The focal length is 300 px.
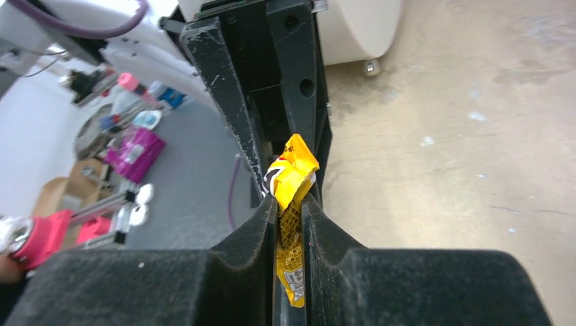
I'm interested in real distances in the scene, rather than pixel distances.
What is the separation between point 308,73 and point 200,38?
0.057 metres

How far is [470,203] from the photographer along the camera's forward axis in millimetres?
357

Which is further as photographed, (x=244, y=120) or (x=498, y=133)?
(x=498, y=133)

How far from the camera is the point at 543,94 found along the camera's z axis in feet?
1.191

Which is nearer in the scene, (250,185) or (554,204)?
(554,204)

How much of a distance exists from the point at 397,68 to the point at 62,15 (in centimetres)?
47.2

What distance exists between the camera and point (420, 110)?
444 millimetres

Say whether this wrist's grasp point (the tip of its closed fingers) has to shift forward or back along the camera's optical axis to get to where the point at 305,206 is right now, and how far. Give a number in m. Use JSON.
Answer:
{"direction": "back", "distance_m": 0.029}

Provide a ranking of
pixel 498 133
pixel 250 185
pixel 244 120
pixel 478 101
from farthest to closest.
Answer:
pixel 250 185 → pixel 478 101 → pixel 498 133 → pixel 244 120

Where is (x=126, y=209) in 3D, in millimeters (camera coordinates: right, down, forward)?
(-430, 107, 751)

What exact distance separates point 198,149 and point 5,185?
2569 millimetres

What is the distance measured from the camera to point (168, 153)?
0.766m

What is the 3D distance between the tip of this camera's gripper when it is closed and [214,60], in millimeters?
81

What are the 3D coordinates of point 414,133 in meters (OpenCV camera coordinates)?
(0.178, -0.051, 0.434)

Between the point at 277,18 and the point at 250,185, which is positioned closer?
the point at 277,18

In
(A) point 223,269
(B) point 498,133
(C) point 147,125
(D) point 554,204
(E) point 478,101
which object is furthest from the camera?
(C) point 147,125

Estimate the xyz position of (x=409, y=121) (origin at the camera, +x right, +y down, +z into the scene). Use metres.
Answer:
(0.175, -0.071, 0.447)

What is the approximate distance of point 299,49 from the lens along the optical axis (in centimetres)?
14.9

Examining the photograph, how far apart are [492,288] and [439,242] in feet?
1.212

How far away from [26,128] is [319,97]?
3.131 meters

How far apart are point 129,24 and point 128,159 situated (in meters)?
0.510

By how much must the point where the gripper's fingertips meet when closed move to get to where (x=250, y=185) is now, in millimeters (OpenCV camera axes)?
(-79, 19, 409)

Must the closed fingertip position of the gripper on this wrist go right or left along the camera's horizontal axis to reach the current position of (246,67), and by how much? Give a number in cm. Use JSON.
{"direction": "left", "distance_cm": 2.6}

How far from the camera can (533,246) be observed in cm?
30.8

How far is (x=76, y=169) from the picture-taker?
257.6 cm

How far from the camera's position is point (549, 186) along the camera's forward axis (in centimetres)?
32.2

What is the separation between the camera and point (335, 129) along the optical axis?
51.6 centimetres
